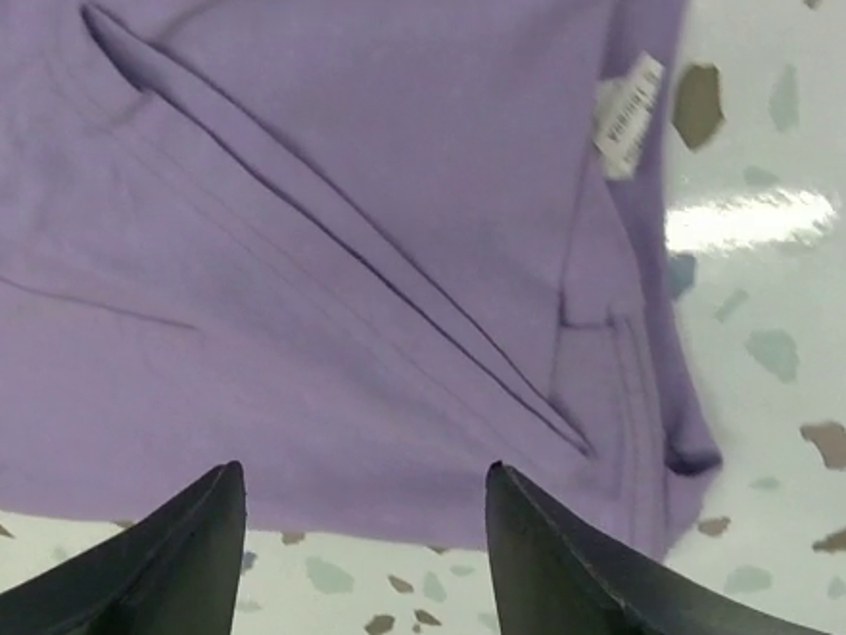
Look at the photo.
Q1. How far ahead along the tool axis is the lavender cloth at 121,206 from the TCP?
A1. 4.3 inches

Q2. how far left or right do the fingers have to go to be in line with the lavender cloth at 121,206
A2. left by 3.0 inches

